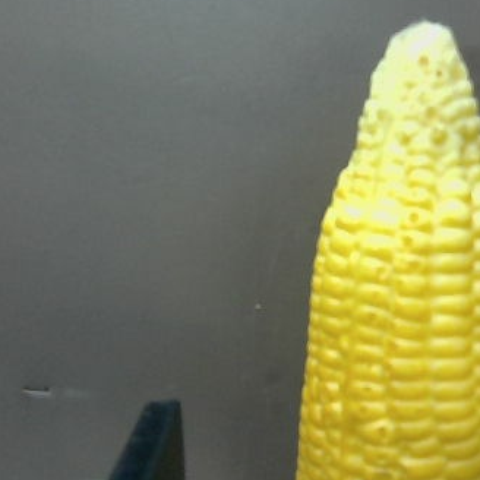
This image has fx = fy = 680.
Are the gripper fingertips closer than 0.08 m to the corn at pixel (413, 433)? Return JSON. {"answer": true}
